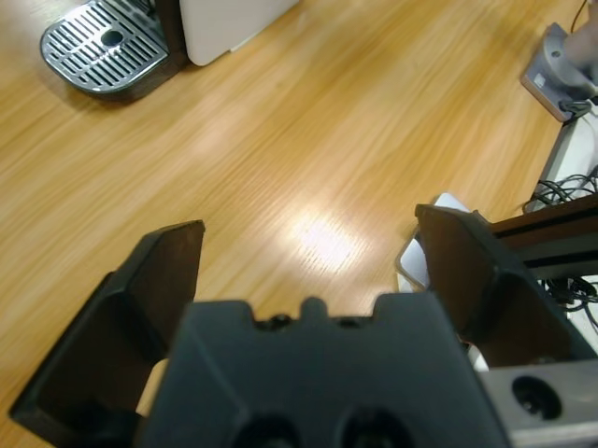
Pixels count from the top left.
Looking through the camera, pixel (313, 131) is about 29.1 centimetres away.
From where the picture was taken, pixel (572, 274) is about 19.9 centimetres away.
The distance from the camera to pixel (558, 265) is 19.8 centimetres.
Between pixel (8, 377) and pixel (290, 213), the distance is 24.4 centimetres.
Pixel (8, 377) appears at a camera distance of 18.5 centimetres.
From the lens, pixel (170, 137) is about 24.9 centimetres away.
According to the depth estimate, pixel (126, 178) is 23.3 centimetres from the camera.
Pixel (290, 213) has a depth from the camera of 26.6 centimetres.
